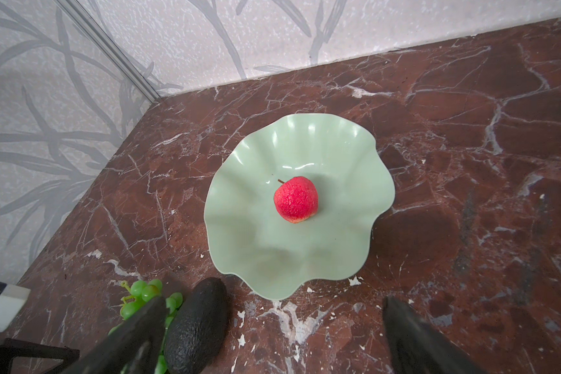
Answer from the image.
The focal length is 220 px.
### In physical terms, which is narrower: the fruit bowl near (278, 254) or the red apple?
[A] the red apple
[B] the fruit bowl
A

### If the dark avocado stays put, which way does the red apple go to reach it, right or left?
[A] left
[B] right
A

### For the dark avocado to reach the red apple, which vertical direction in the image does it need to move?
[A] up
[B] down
A

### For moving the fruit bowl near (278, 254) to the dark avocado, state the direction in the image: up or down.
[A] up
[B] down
B

